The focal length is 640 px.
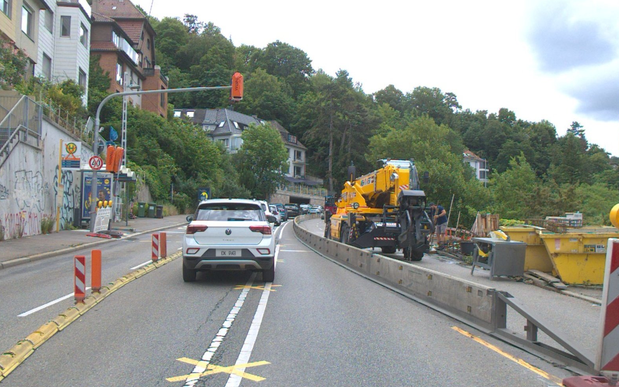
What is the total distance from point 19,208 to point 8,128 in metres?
2.72

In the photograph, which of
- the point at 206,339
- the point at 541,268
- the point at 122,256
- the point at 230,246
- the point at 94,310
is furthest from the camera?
the point at 122,256

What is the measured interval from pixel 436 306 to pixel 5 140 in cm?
1647

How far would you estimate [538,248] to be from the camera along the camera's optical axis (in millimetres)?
13985

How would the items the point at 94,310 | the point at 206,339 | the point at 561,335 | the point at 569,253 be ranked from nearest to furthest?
the point at 206,339 → the point at 561,335 → the point at 94,310 → the point at 569,253

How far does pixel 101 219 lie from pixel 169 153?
39155mm

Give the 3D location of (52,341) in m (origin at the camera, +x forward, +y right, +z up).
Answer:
(6.89, -2.82, -1.55)

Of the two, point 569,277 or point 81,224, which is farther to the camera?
point 81,224

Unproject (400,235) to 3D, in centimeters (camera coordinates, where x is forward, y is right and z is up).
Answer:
(1635, 233, -103)

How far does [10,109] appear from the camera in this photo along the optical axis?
78.9ft

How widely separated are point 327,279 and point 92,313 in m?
5.52

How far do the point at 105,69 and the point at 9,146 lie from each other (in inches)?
1859

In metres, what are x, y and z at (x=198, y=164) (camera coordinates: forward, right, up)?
(66.12, -11.63, 2.85)

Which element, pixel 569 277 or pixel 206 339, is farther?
pixel 569 277

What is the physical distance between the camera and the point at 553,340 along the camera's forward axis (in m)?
7.30

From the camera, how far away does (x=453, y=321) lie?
8524 millimetres

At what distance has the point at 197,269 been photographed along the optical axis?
11.2m

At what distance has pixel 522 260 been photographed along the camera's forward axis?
14.5 metres

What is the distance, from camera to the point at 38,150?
2352 cm

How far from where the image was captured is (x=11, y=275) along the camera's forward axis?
1333 cm

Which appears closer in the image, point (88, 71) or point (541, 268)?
point (541, 268)

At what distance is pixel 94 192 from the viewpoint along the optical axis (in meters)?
28.6

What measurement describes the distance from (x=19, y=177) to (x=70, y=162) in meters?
3.65
